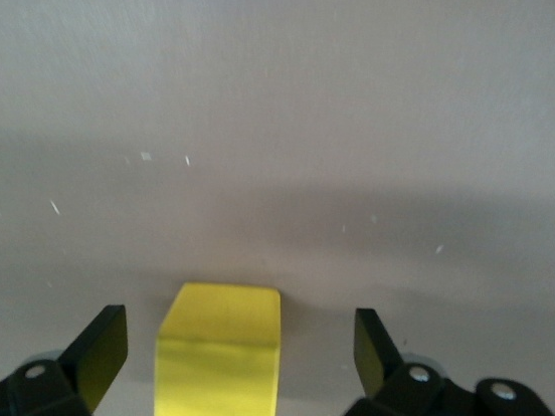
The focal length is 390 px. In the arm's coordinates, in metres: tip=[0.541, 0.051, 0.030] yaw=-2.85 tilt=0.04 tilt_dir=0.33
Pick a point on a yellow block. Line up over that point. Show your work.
Yellow block: at (219, 336)
Going straight down, the gripper lands at: (247, 299)
Error right in the picture ≈ -0.010 m
Error up in the picture ≈ -0.004 m
Picture right, in the arm's axes = (cos(yaw), sin(yaw)) = (cos(-2.85), sin(-2.85)) = (-0.958, -0.287)
Picture up, in the arm's axes = (-sin(yaw), cos(yaw)) = (0.287, -0.958)
Move = error right × picture right + error up × picture up = -0.010 × (-0.958, -0.287) + (-0.004) × (0.287, -0.958) = (0.008, 0.007) m
Target = tip + move = (0.541, 0.051) + (0.008, 0.007) = (0.549, 0.058) m
Length of the move = √(0.008² + 0.007²) = 0.011 m
Lined up before moving (within 0.02 m)? 0.011 < 0.02, so yes
